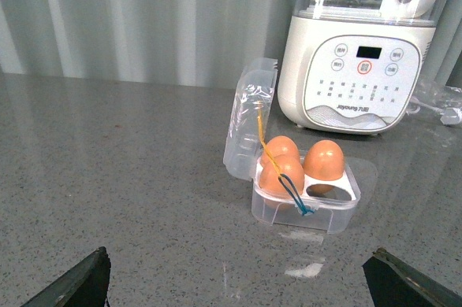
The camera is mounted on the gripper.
[request] Could you tell me how far to the left or right the white cooker @ (359, 68) is from the fingers, in mm?
[reply] 204 to the right
[request] The white cooker @ (359, 68): how far in front of the fingers, along the direction the hand points, in mm? Just the number.
[reply] 392
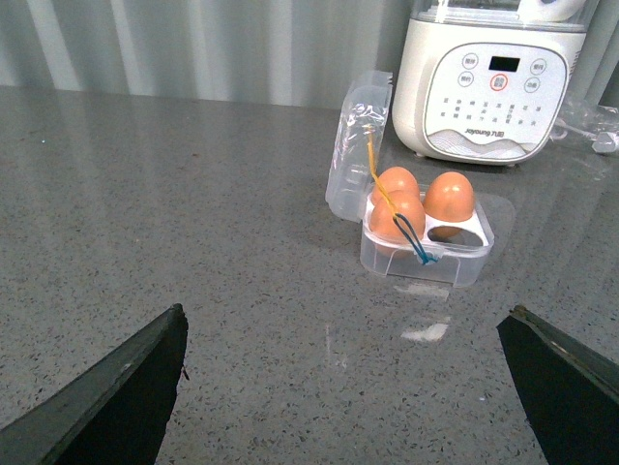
[request] Could you tell me how far to the left or right the box @ (426, 263) is from the fingers, in mm?
[reply] 79 to the right
[request] The box @ (426, 263): how far in front of the fingers, along the direction the hand points, in mm? Just the number.
[reply] 163
